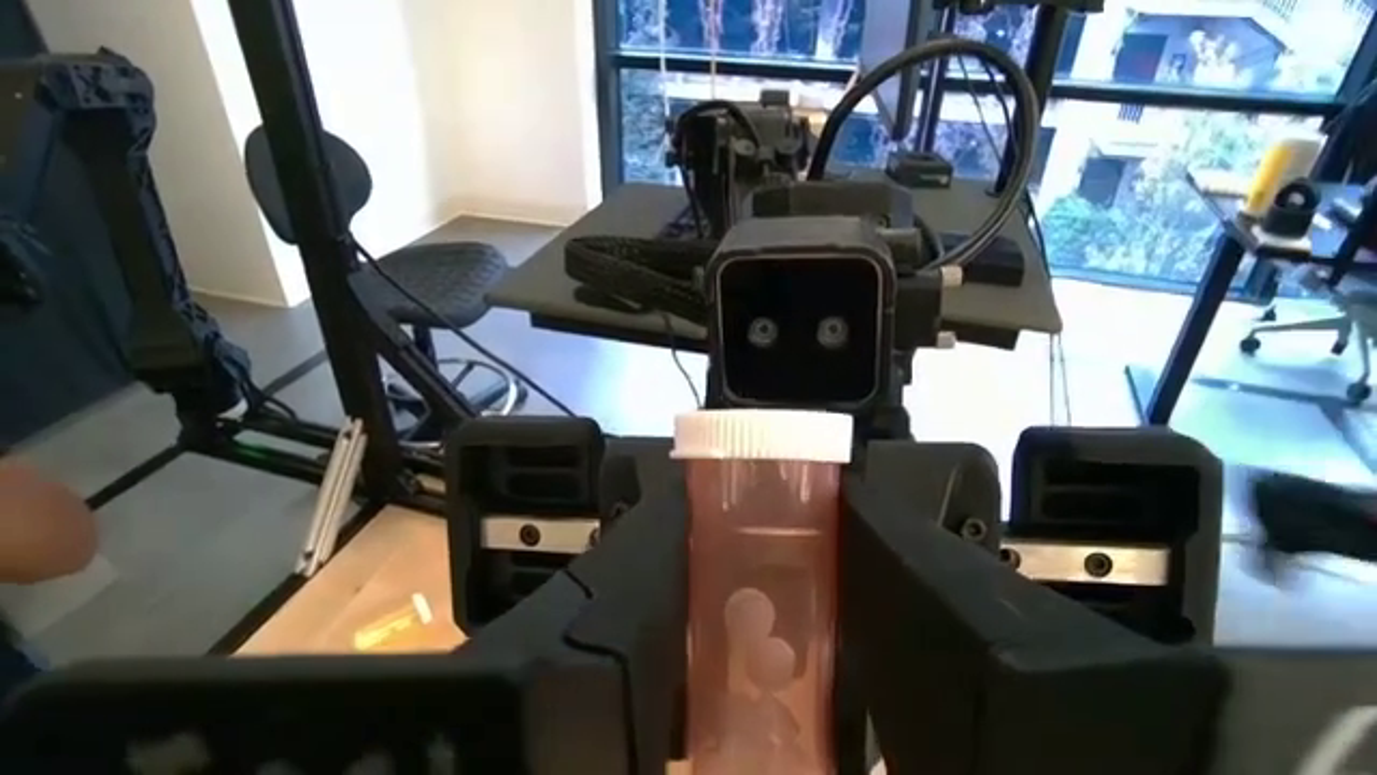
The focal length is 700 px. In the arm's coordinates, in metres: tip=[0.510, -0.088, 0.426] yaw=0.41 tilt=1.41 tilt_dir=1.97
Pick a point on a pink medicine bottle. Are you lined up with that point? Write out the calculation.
Pink medicine bottle: pixel (762, 455)
Where the gripper would land, going straight down: (770, 508)
Gap right in the picture ≈ -0.003 m
Gap up in the picture ≈ -0.005 m (measured parallel to the ground, though from here the point appears above the landing spot)
Picture right, in the arm's axes = (cos(yaw), sin(yaw)) = (cos(0.41), sin(0.41)) = (0.917, 0.399)
Picture up, in the arm's axes = (-sin(yaw), cos(yaw)) = (-0.399, 0.917)
Move = gap right × picture right + gap up × picture up = -0.003 × (0.917, 0.399) + (-0.005) × (-0.399, 0.917) = (-0.001, -0.006) m
New position = tip + move = (0.510, -0.088) + (-0.001, -0.006) = (0.509, -0.094) m
Distance to move = √((-0.001)² + (-0.006)²) = 0.006 m
Lined up (within 0.02 m)? 0.006 < 0.02, so yes
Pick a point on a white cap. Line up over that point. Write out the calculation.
White cap: pixel (724, 433)
Where the gripper would land, going straight down: (770, 508)
Gap right in the picture ≈ -0.009 m
Gap up in the picture ≈ -0.003 m
Picture right, in the arm's axes = (cos(yaw), sin(yaw)) = (cos(0.41), sin(0.41)) = (0.917, 0.399)
Picture up, in the arm's axes = (-sin(yaw), cos(yaw)) = (-0.399, 0.917)
Move = gap right × picture right + gap up × picture up = -0.009 × (0.917, 0.399) + (-0.003) × (-0.399, 0.917) = (-0.007, -0.006) m
New position = tip + move = (0.510, -0.088) + (-0.007, -0.006) = (0.503, -0.094) m
Distance to move = √((-0.007)² + (-0.006)²) = 0.009 m
Lined up before the move (within 0.02 m)? 0.009 < 0.02, so yes
